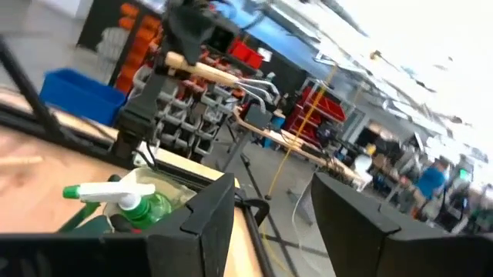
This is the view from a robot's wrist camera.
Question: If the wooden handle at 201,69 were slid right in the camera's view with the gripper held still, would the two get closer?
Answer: yes

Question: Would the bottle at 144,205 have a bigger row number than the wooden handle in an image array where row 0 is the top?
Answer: yes

